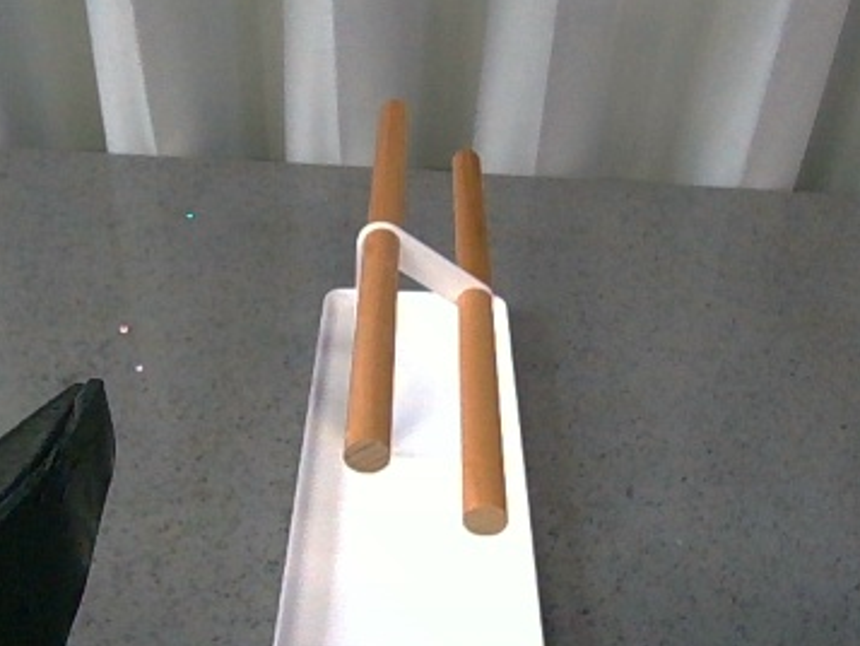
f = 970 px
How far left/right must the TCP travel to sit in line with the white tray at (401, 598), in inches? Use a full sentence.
To be in line with the white tray at (401, 598), the fingertips should slide 0.4 in left.
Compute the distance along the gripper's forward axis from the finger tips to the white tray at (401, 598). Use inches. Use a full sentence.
Looking down the gripper's axis, the fingertips are behind the white tray at (401, 598) by 7.3 in.
